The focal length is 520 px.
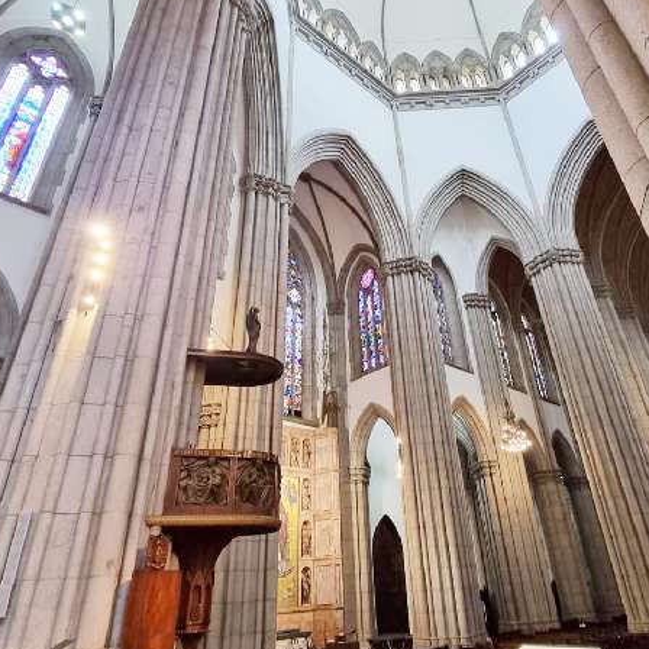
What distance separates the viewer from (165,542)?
418cm

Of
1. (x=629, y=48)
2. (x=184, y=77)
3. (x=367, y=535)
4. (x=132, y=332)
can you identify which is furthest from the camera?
(x=367, y=535)

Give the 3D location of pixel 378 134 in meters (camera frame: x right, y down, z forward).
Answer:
(1.72, -6.03, 15.86)

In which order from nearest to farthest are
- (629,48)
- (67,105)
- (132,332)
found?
(629,48) → (132,332) → (67,105)

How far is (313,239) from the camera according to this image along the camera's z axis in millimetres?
18817

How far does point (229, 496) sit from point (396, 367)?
28.5 feet

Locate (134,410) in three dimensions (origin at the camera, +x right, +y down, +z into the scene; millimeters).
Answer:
(-1619, 721, 4677)

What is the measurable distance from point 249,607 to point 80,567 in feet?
12.5

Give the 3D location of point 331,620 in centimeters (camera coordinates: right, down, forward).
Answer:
(22, 779, 1447)

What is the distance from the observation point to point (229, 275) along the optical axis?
9.46m

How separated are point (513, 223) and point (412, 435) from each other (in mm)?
7308

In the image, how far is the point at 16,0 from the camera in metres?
12.1

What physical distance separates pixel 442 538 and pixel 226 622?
17.9 feet

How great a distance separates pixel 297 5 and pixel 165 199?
11590 millimetres

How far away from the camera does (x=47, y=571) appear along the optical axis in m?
4.01

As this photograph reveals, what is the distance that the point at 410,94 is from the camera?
1705 cm

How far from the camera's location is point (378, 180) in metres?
15.1

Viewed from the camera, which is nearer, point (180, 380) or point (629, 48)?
point (629, 48)

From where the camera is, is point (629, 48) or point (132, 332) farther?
point (132, 332)

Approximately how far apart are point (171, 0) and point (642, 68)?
6994 millimetres

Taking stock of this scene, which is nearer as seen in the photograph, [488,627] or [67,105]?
[67,105]

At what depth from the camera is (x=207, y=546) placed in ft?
16.1

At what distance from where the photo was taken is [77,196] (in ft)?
18.7
